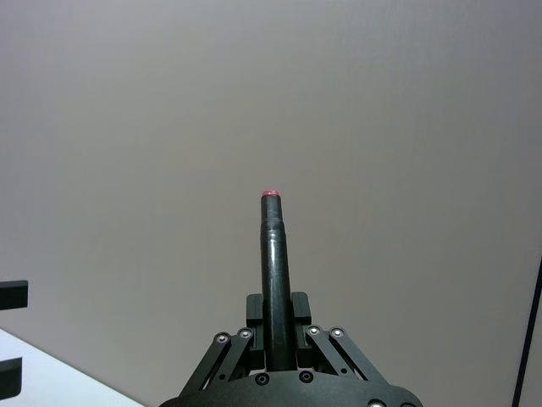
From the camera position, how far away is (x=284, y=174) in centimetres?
33.3

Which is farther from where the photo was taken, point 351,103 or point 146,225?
point 146,225

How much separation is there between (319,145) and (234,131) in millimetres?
96

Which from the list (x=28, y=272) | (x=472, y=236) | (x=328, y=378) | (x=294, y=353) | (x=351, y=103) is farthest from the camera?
(x=28, y=272)

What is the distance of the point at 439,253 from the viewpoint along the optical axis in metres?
0.28

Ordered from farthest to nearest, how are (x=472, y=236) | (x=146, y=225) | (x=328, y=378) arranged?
1. (x=146, y=225)
2. (x=472, y=236)
3. (x=328, y=378)

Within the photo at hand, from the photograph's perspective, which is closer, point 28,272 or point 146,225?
point 146,225

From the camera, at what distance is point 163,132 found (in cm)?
39.6

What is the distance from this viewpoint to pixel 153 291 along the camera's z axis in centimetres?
39.9

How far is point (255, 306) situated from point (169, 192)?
0.893 ft

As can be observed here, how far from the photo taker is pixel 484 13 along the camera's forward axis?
0.26 meters

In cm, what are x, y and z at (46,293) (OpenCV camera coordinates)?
(-32.0, 12.9, 47.5)

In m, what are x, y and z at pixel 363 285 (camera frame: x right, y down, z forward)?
(0.086, 0.074, 0.301)

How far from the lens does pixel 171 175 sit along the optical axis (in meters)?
0.39

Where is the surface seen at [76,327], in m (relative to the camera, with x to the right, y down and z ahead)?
(-0.262, 0.169, 0.450)

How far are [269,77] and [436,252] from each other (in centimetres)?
22.8

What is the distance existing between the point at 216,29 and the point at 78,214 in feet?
0.99

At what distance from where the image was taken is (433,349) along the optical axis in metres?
0.28

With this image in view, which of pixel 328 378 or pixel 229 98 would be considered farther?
pixel 229 98

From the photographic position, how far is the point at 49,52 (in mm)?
485

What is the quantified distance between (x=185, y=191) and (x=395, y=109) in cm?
23.6

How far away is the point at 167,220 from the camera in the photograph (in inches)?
15.44

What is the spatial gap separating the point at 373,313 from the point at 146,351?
275 millimetres
